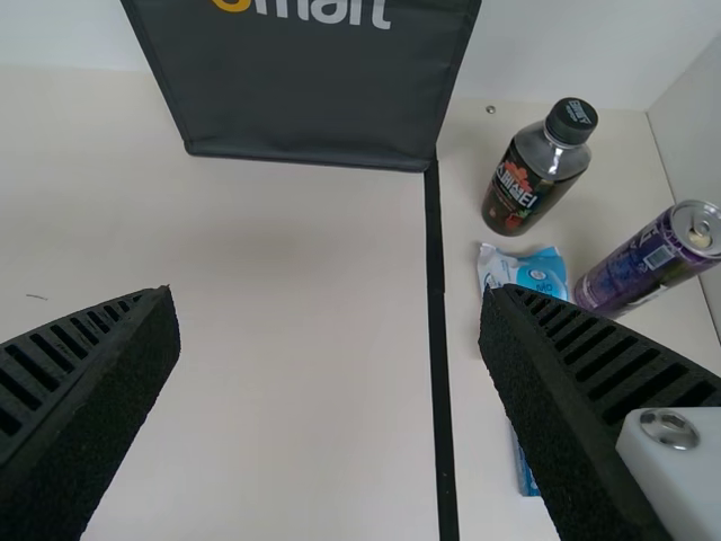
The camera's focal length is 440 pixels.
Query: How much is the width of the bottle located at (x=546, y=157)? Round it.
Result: That'd be about 7 cm.
